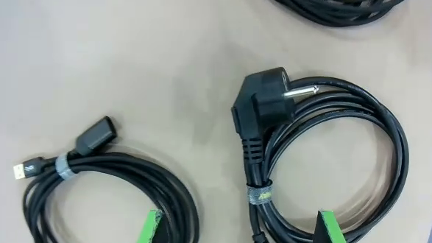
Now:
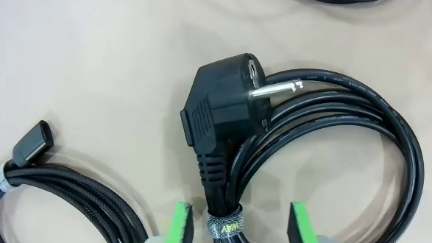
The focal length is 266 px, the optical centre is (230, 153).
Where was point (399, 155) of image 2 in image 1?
[388, 138]
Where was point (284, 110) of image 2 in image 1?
[303, 106]
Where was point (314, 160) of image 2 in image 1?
[324, 144]
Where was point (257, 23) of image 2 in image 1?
[281, 42]
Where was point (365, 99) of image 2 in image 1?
[360, 98]
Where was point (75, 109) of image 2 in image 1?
[137, 106]
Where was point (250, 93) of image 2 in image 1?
[285, 94]
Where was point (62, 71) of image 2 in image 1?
[125, 75]
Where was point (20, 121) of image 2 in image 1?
[81, 116]
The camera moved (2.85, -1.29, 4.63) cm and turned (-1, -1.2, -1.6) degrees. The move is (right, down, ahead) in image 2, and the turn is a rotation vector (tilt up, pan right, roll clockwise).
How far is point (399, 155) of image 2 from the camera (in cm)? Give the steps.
Same point in image 1: (388, 138)
Lens distortion: too large to triangulate
Depth by eye ≈ 15.9 cm
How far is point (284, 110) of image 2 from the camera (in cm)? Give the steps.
Same point in image 1: (303, 106)
Lens distortion: small
Without the rotation = (303, 106) rotated by (1, 1.2, 1.6) degrees = (311, 103)
Disparity in x = 311 - 284 = 27 px
Pixels from centre = 311 - 230 = 81 px
Depth = (focal length · move right - pixels from centre · move ahead) / disparity = (266 · 2.85 - 81 · 4.63) / 27 = (758.1 - 375.03) / 27 = 383.07 / 27 = 14.2 cm
